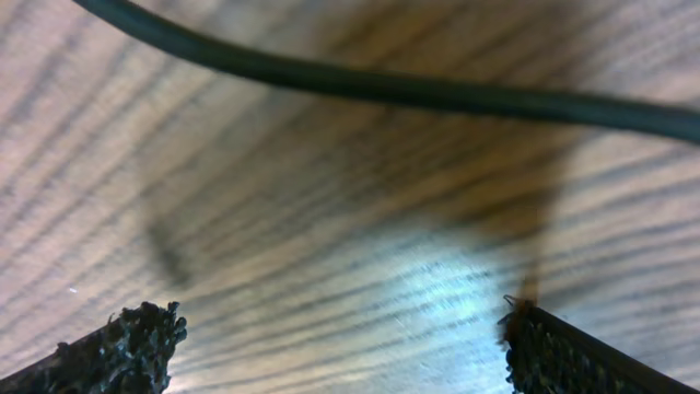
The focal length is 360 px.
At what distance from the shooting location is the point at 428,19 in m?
0.07

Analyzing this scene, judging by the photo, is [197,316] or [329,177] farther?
[197,316]

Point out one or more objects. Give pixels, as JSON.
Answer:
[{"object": "black cable", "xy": [382, 89]}]

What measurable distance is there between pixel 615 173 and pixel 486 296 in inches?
1.69

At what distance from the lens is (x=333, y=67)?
0.250 ft

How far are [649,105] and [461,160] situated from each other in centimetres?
3.8

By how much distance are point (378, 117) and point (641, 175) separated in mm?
59

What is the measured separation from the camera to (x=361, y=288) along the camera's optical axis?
0.332 feet

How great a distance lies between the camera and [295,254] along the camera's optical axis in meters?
0.10

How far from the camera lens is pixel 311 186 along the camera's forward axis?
90mm

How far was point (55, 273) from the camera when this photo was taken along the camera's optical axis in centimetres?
11.6

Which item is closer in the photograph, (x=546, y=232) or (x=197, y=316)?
(x=546, y=232)

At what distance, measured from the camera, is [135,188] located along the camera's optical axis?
0.10 m

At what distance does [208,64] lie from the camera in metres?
0.08

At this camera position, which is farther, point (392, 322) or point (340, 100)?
point (392, 322)

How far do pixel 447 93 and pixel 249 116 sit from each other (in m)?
0.04

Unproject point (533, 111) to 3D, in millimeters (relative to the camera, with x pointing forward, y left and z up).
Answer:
(74, -39, 18)

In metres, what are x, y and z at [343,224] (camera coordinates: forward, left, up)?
(0.093, 0.001, -0.008)
